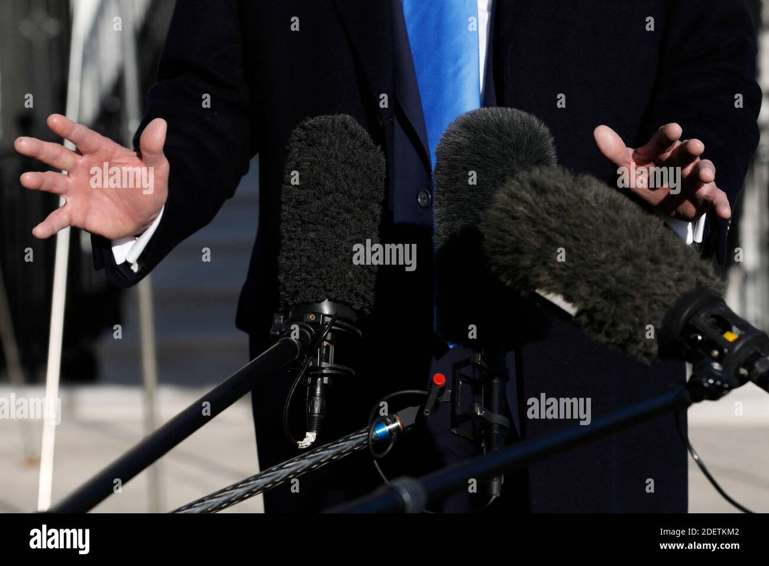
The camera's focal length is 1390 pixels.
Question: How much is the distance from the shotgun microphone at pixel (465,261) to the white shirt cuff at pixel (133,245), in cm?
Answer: 48.1

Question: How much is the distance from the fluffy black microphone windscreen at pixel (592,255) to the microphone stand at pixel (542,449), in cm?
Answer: 22.7

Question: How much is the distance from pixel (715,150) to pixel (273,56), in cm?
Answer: 67.6

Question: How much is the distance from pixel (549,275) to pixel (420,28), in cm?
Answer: 67.6

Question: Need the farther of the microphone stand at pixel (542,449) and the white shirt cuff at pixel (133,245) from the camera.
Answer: white shirt cuff

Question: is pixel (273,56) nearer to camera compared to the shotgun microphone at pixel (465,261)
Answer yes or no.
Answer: No

